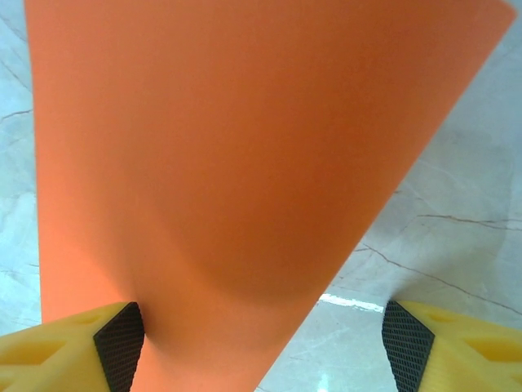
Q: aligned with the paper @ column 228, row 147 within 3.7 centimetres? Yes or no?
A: No.
